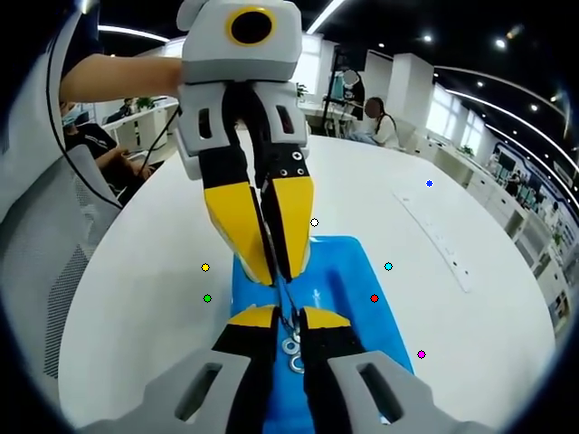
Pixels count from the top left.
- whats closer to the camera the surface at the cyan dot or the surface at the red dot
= surface at the red dot
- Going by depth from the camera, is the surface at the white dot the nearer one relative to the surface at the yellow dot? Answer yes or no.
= no
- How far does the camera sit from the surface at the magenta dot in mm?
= 132
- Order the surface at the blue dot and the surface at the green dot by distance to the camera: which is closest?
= surface at the green dot
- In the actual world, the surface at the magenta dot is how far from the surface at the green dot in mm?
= 237
